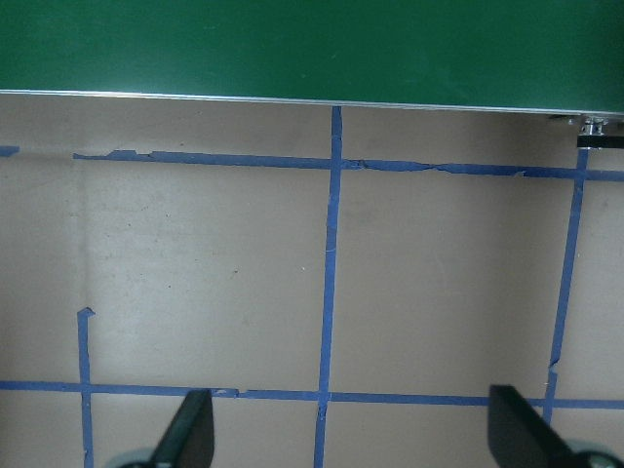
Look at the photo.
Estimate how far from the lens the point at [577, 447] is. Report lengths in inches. 19.2 inches.
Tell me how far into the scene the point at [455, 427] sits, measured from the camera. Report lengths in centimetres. The point at [455, 427] sits about 48.2 centimetres away.
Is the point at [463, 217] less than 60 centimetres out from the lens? yes
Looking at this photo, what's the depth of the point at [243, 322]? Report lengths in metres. I'd say 0.460 metres.
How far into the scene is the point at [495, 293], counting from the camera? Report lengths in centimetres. It's about 45.8 centimetres away.
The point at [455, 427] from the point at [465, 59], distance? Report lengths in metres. It's about 0.369 metres.
